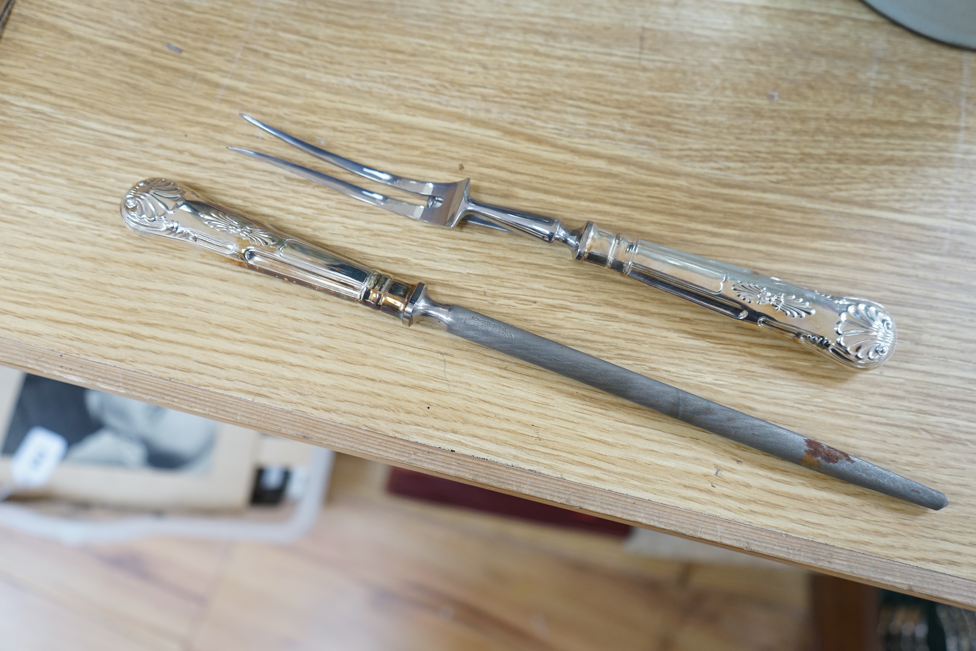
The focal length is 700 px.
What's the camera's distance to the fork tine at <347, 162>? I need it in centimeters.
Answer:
Looks like 29 centimeters.
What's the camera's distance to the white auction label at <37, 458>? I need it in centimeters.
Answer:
Looks like 40 centimeters.
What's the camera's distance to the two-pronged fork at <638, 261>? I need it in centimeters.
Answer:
Looks like 27 centimeters.
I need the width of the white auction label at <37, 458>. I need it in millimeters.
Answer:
Probably around 25 millimeters.
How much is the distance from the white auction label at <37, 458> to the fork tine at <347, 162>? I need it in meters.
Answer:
roughly 0.27 meters
